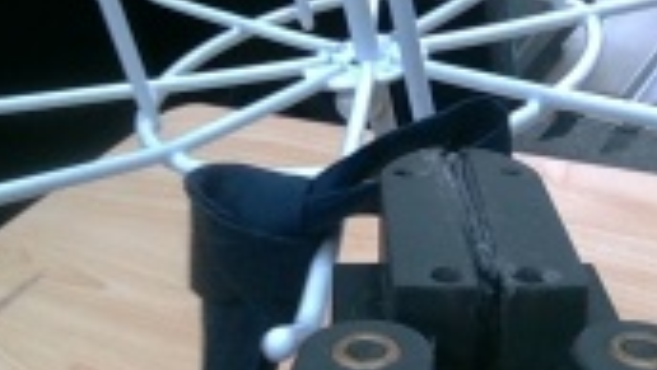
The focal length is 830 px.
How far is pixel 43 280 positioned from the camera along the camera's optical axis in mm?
504

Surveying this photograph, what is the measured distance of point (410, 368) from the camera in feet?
0.22

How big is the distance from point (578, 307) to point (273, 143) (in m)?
0.51

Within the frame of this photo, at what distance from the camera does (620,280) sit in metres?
0.39

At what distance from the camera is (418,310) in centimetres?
7.8

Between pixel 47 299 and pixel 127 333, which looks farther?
pixel 47 299

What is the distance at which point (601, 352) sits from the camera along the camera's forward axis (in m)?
0.07

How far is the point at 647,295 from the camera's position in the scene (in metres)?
0.38

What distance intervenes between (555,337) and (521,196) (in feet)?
0.07

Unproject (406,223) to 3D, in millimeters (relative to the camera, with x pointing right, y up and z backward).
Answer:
(9, -4, -89)

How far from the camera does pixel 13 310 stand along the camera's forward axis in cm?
48.7

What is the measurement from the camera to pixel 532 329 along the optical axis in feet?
0.25

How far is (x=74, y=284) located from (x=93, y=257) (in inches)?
0.93

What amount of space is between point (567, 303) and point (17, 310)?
0.46 meters

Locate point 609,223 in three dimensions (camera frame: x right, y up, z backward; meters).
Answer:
(0.148, -0.020, -0.426)
